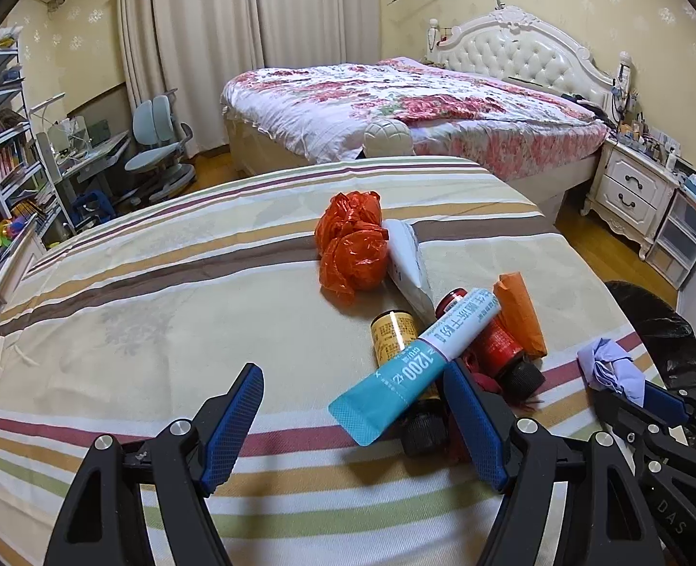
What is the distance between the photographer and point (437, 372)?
0.371 ft

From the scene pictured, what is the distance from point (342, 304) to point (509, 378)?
0.349 ft

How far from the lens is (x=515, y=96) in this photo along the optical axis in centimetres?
105.3

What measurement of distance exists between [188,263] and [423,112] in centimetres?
57.2

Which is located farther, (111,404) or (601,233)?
(601,233)

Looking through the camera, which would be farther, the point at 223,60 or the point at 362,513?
the point at 223,60

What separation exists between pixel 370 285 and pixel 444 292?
51 millimetres

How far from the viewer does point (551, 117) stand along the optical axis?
0.80 m

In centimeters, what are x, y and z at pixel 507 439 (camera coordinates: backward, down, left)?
(-6.6, 4.4, -4.5)

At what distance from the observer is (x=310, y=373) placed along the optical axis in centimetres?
15.0

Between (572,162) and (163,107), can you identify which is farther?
(163,107)

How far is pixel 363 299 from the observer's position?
185 millimetres

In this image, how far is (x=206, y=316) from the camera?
182mm

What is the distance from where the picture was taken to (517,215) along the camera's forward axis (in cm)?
25.2

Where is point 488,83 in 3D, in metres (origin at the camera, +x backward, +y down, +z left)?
(-1.284, -1.165, -0.806)

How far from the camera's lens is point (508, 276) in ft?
0.49

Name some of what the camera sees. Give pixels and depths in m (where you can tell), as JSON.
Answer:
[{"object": "orange plastic bag", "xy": [354, 248], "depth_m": 0.168}, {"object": "white nightstand", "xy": [638, 195]}, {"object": "floral bed", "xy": [397, 98], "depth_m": 0.637}, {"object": "teal-and-white tube", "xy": [416, 368], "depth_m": 0.113}, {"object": "yellow-labelled bottle", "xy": [392, 334], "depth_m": 0.141}, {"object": "striped table", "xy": [157, 305], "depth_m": 0.193}]

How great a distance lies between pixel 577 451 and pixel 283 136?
2.585ft
